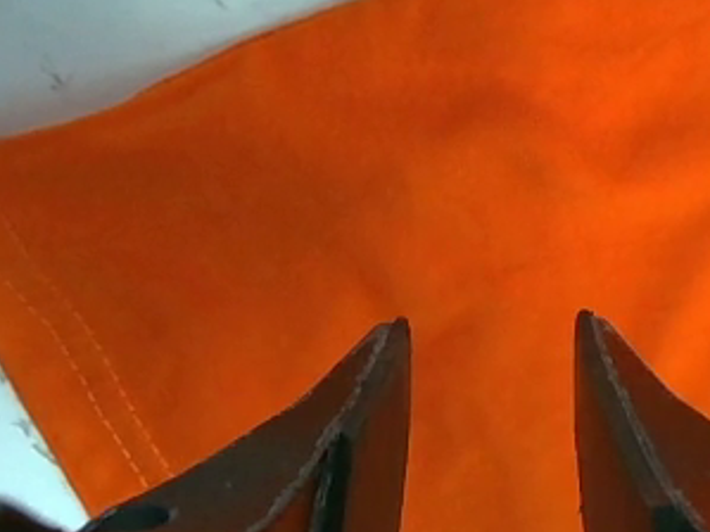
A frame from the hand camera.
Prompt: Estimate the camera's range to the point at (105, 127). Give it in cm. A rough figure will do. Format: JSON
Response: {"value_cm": 17}

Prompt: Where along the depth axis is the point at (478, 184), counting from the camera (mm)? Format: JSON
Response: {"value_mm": 189}

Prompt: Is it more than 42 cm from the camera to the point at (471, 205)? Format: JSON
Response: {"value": false}

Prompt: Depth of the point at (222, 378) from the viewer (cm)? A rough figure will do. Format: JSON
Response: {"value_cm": 19}

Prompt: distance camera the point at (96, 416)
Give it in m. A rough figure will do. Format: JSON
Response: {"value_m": 0.19}

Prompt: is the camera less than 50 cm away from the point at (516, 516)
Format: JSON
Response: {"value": true}

